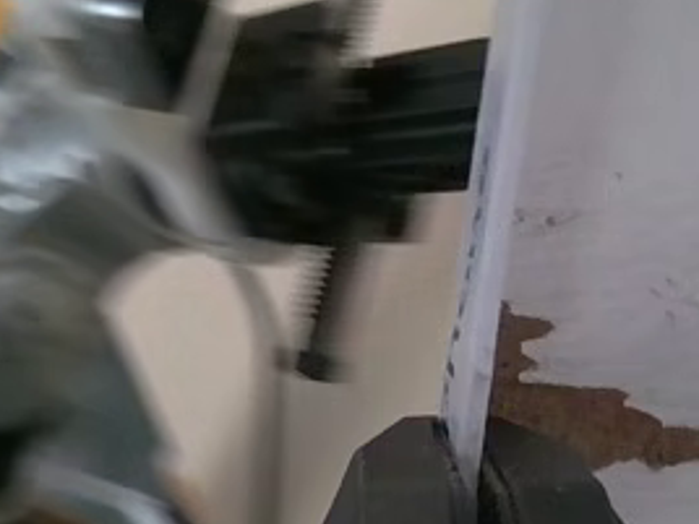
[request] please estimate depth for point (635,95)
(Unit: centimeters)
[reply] 11.4 cm from the camera.
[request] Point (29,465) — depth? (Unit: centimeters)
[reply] 33.3 cm, roughly.
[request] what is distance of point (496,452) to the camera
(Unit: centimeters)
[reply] The camera is 7.9 cm from point (496,452).
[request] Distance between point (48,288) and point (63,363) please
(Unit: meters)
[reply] Close to 0.031 m.
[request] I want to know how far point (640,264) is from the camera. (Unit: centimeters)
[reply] It's about 11.4 cm away.
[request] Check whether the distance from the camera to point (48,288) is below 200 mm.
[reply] no
